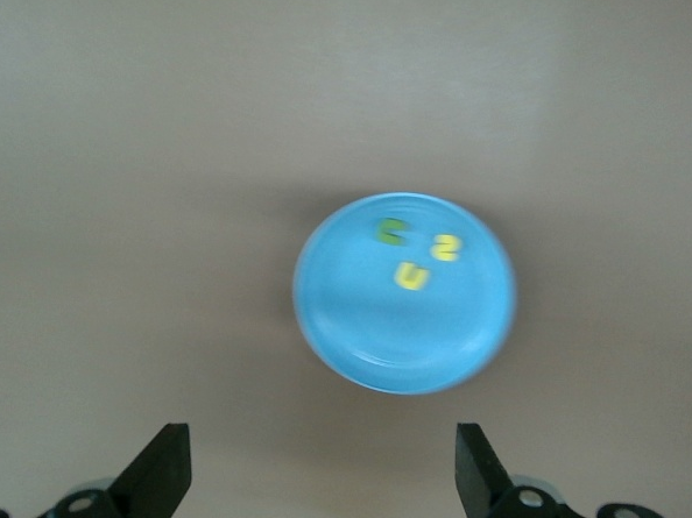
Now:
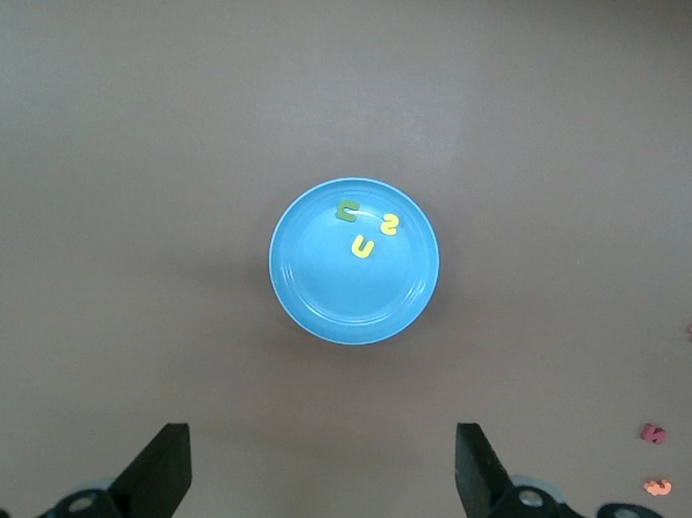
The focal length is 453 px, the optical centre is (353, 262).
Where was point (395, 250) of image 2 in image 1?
[454, 280]
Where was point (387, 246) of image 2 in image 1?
[444, 274]
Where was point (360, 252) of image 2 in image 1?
[409, 282]
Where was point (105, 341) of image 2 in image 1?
[119, 385]
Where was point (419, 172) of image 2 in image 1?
[485, 178]
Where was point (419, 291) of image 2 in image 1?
[488, 332]
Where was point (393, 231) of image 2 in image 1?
[451, 256]
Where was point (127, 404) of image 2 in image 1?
hidden
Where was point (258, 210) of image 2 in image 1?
[279, 233]
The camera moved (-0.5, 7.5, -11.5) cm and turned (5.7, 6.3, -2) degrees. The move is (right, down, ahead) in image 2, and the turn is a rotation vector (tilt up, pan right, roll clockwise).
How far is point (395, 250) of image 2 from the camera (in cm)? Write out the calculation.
Same point in image 1: (454, 280)
Lens distortion: small
Corrected for the turn = (454, 280) rotated by (-5.7, -6.3, 2) degrees = (402, 327)
Disparity in y = 327 - 250 = 77 px
Pixels from centre = 327 - 262 = 65 px
Depth = (focal length * move down - pixels from centre * move ahead) / disparity = (453 * 7.5 - 65 * (-11.5)) / 77 = (3397.5 - (-747.5)) / 77 = 4145 / 77 = 53.8 cm
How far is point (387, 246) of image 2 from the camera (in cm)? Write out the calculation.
Same point in image 1: (444, 274)
Lens distortion: small
Corrected for the turn = (444, 274) rotated by (-5.7, -6.3, 2) degrees = (392, 321)
Disparity in y = 321 - 246 = 75 px
Pixels from centre = 321 - 262 = 59 px
Depth = (focal length * move down - pixels from centre * move ahead) / disparity = (453 * 7.5 - 59 * (-11.5)) / 75 = (3397.5 - (-678.5)) / 75 = 4076 / 75 = 54.3 cm
